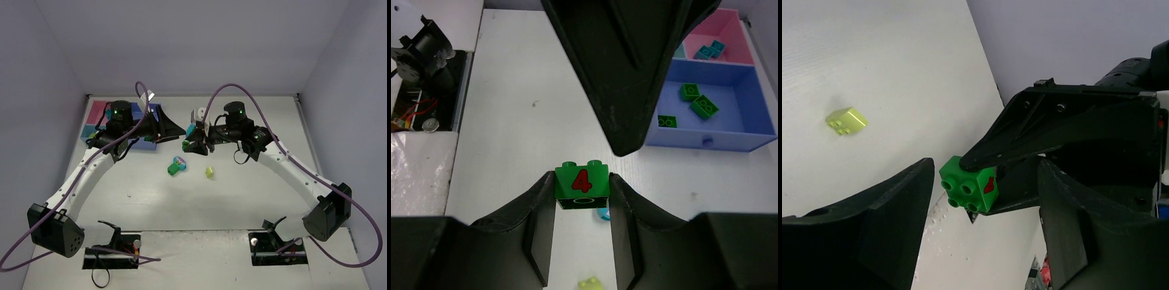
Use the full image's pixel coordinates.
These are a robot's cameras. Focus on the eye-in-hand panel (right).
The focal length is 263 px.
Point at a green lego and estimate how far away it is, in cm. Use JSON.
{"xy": [971, 184], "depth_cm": 16.2}
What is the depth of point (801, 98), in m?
0.336
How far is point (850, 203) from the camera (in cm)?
8.3
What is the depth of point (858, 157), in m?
0.397
